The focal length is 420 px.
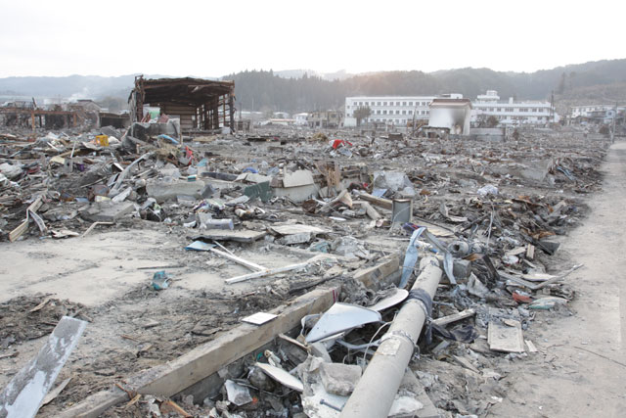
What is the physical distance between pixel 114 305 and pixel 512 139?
43186 mm

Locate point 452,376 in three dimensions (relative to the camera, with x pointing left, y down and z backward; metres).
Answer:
(-1.22, 1.47, -3.69)

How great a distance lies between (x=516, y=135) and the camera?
4084cm

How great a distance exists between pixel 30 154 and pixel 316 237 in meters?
10.9

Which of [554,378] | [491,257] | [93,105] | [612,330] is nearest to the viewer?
[554,378]

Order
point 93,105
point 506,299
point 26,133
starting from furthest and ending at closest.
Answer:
1. point 93,105
2. point 26,133
3. point 506,299

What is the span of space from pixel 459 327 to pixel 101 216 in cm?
578

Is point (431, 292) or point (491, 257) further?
point (491, 257)

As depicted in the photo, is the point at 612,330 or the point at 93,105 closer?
the point at 612,330

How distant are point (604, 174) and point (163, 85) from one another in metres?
22.3

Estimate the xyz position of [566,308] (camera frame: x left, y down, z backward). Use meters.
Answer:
(-3.19, 1.25, -5.29)

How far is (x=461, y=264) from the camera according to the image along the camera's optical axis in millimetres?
5844

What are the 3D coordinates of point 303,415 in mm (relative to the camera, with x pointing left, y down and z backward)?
(66, 1464, -2988)

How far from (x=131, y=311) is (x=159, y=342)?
699 millimetres

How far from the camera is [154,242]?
616 cm

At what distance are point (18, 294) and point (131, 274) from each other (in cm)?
106

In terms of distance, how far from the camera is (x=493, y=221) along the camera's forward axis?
8.69 metres

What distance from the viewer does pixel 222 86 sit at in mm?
24172

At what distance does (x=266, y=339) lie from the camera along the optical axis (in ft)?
11.6

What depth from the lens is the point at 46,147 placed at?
13.8m

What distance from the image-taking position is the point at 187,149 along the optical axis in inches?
512

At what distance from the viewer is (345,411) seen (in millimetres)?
2631

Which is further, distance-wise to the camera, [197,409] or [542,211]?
[542,211]
